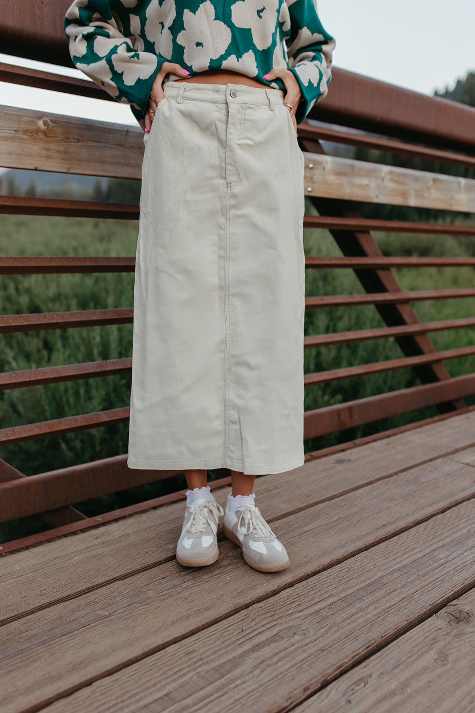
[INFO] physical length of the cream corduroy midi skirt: 86 centimetres.
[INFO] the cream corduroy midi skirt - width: 38 centimetres.
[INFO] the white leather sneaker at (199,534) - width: 8 centimetres.
